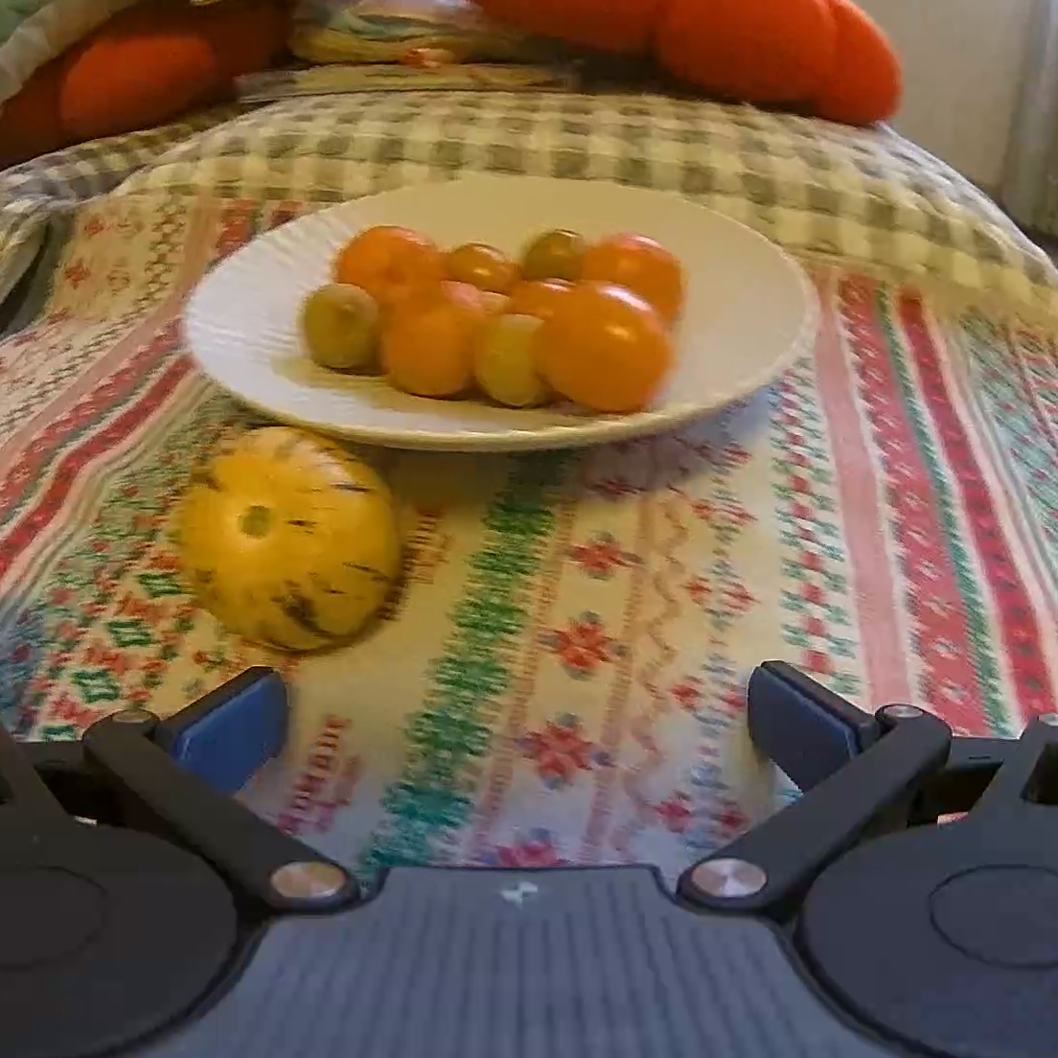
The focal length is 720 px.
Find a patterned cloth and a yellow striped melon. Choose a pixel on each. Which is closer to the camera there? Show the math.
Patterned cloth: pixel (952, 545), depth ~ 19.1 cm
Yellow striped melon: pixel (287, 539), depth ~ 14.6 cm
Compare the depths: 14.6 < 19.1
Answer: yellow striped melon
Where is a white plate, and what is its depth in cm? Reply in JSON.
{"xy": [750, 307], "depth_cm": 22.3}
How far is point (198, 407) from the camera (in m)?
0.249
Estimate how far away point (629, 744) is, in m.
0.144
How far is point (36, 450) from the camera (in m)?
0.229
